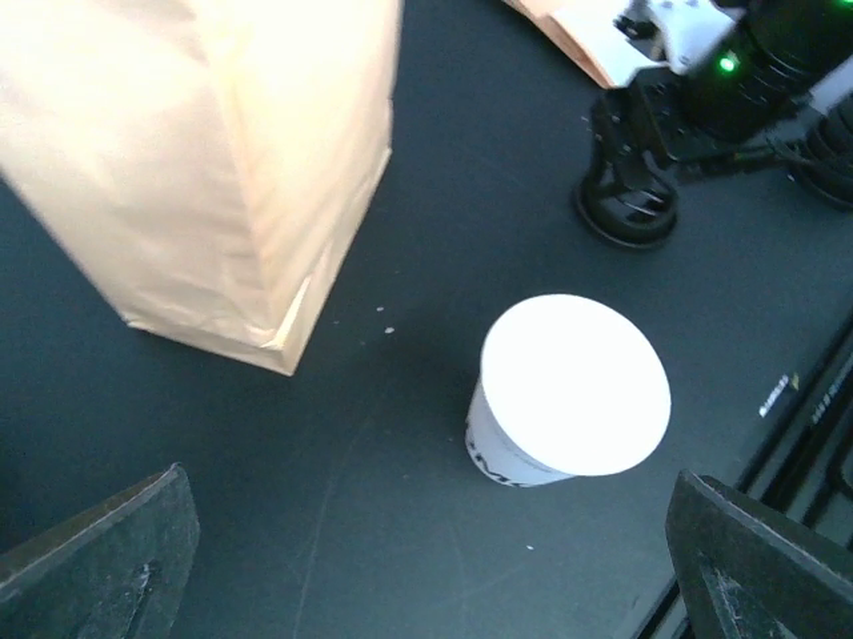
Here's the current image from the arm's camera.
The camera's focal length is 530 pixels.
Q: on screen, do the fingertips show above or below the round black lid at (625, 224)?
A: below
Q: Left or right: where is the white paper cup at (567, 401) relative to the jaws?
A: right
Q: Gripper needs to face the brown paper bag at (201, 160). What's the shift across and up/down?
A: left: 7.6 centimeters, then up: 4.6 centimeters
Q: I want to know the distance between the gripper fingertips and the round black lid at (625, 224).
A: 36.4 centimeters
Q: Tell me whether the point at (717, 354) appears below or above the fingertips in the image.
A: above
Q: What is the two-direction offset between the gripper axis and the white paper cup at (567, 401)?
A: right: 5.9 centimeters, then down: 6.0 centimeters
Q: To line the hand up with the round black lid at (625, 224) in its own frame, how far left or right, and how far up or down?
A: right: 14.9 centimeters, then down: 3.5 centimeters
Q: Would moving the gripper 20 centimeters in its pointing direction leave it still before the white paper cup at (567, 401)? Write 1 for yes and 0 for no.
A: 0
